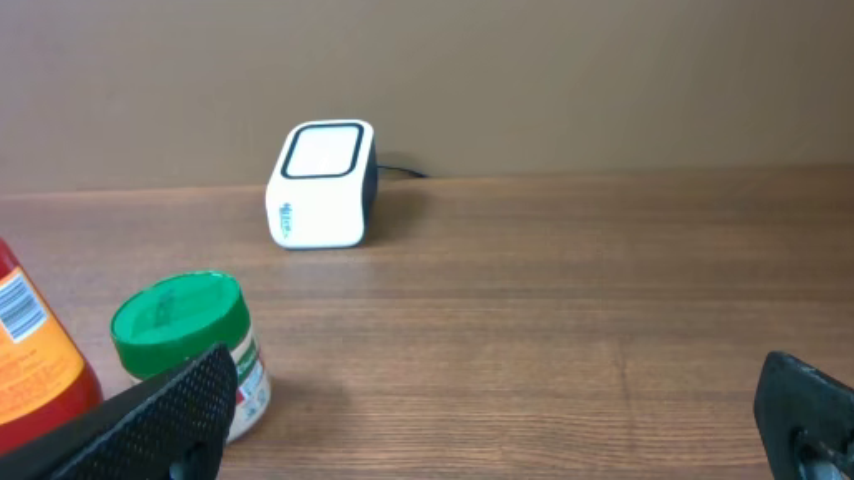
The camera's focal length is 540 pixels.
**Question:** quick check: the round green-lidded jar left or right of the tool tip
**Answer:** Left!

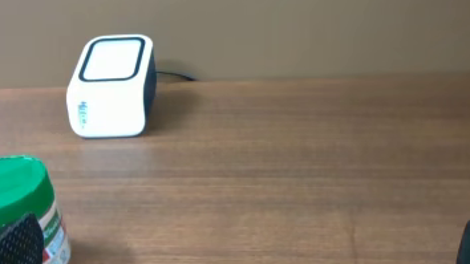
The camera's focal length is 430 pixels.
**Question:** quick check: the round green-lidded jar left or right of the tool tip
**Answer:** Left!

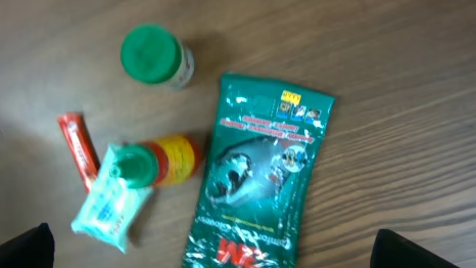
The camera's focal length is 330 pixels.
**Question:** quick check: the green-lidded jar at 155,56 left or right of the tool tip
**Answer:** Left!

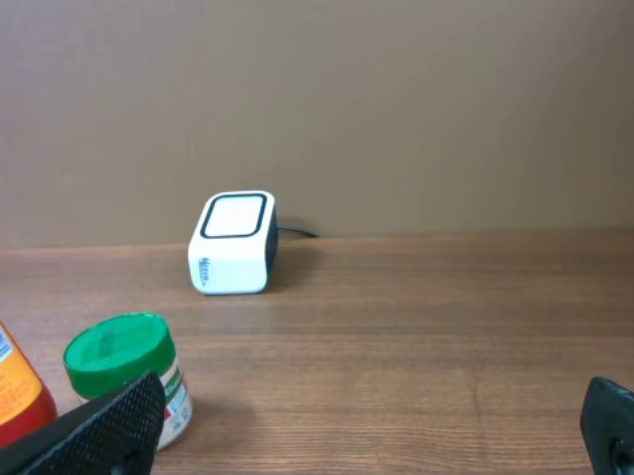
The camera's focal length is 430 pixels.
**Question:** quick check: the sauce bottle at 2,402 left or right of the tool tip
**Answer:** Left!

